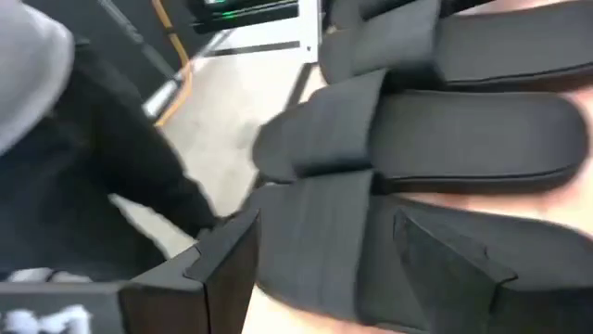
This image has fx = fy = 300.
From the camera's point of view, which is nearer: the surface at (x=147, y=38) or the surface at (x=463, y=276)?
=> the surface at (x=463, y=276)
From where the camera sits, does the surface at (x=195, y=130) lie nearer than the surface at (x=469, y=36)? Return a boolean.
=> false
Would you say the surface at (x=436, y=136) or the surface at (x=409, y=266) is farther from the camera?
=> the surface at (x=436, y=136)
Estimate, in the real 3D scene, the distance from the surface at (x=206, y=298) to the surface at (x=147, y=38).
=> approximately 269.0 cm
